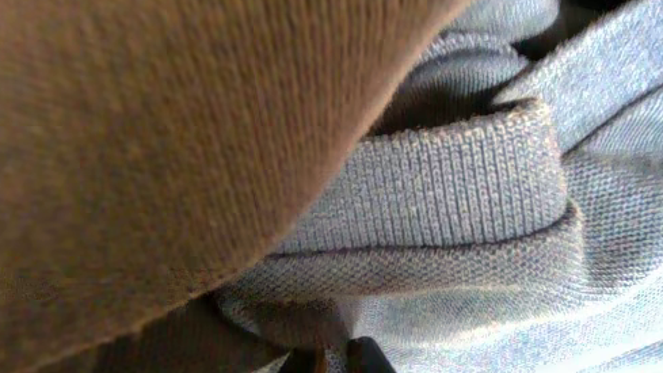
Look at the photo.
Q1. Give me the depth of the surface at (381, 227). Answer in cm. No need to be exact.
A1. about 9 cm

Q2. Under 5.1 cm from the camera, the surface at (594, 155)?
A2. no

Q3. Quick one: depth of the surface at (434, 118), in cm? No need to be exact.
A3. about 10 cm

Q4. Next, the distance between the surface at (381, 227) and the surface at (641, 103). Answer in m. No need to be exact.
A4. about 0.06 m

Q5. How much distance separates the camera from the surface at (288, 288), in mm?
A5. about 95 mm

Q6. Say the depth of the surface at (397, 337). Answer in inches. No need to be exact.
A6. about 4 in

